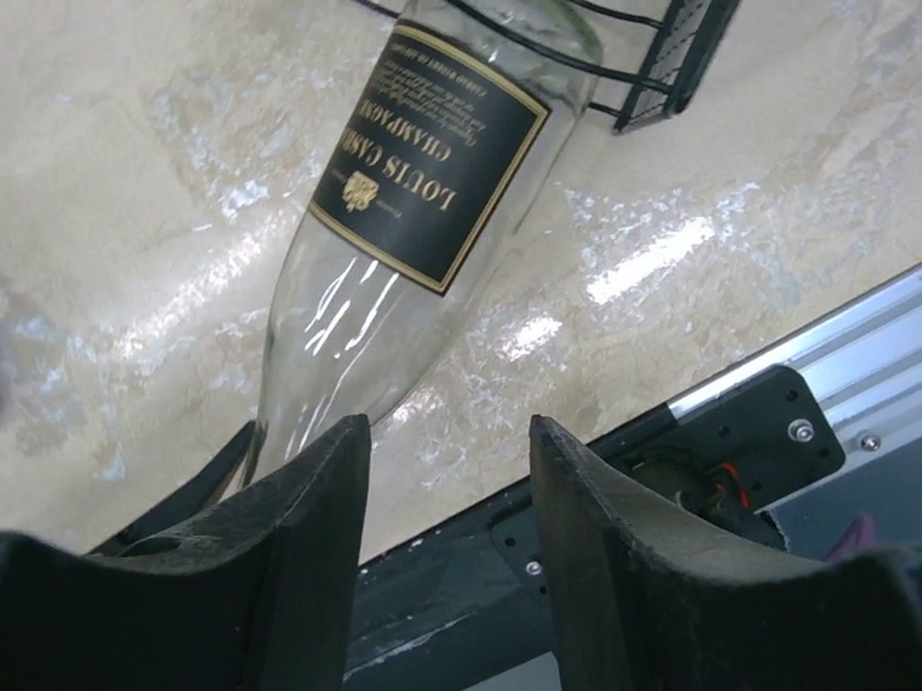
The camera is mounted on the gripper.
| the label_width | 65 mm |
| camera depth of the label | 224 mm |
